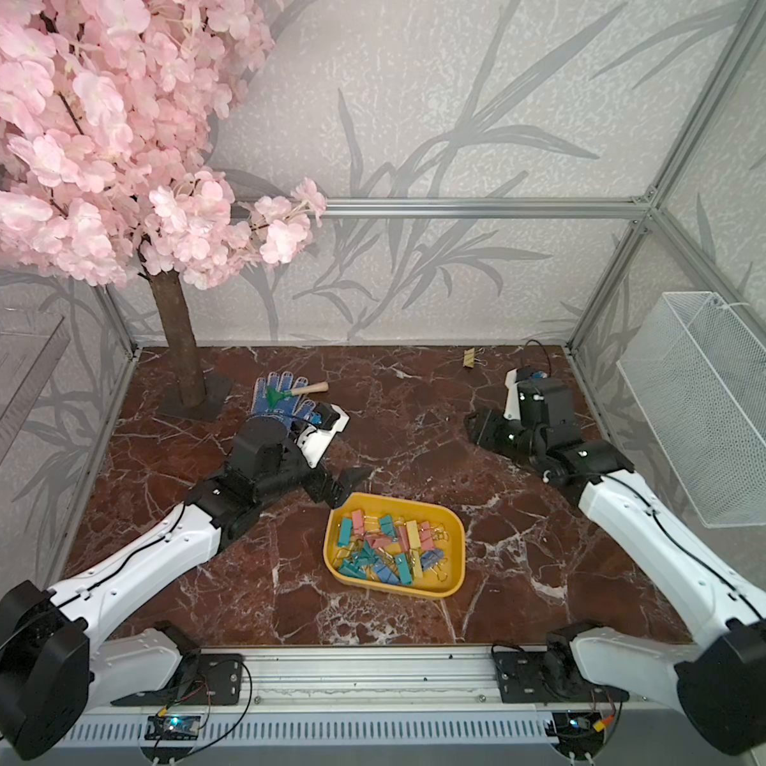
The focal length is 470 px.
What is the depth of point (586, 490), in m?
0.548
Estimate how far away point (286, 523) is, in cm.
92.7
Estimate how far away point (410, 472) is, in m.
0.998
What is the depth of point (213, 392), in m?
1.128
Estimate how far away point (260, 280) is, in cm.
112.4
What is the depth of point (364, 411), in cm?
109.8
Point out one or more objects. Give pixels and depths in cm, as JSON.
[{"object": "teal binder clip", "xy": [345, 530], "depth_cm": 88.9}, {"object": "yellow plastic storage tray", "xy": [407, 544], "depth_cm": 87.3}, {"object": "pink binder clip", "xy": [426, 527], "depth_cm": 88.4}, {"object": "green wooden-handled garden tool", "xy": [274, 396], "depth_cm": 112.0}, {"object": "blue dotted work glove", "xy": [295, 403], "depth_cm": 111.1}]
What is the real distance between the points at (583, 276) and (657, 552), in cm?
82.9
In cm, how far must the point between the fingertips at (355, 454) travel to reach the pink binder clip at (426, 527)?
23.6
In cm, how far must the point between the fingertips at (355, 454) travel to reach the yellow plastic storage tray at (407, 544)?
23.1
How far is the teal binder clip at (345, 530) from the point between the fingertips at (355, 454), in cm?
19.9
